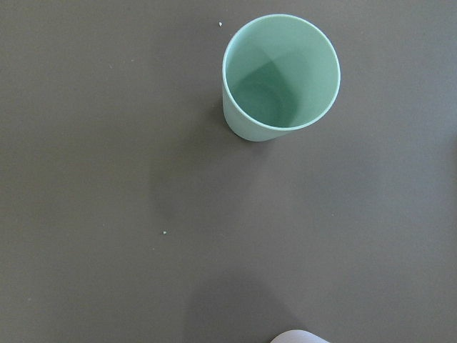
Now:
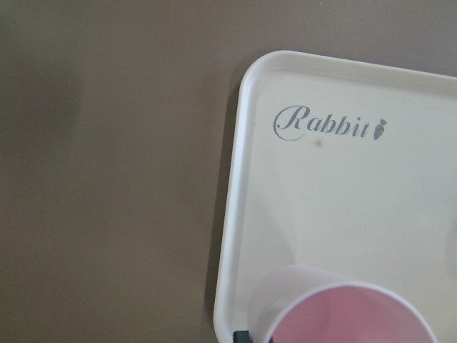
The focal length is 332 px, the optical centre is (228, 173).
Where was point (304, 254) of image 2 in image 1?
out of view
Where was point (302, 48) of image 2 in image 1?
out of view
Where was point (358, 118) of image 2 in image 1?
out of view
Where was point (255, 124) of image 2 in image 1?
out of view
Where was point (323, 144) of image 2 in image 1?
out of view
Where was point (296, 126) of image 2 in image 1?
out of view
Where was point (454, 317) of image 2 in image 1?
out of view
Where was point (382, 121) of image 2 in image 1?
out of view
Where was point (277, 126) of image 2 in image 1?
out of view
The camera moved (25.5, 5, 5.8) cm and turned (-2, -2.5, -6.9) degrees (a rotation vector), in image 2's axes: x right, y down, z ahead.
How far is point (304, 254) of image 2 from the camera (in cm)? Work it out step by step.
Match in image 1: out of view, so can't triangulate
Depth by eye ≈ 24.2 cm
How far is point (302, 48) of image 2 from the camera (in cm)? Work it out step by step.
Match in image 1: out of view, so can't triangulate
Depth by eye ≈ 25.5 cm
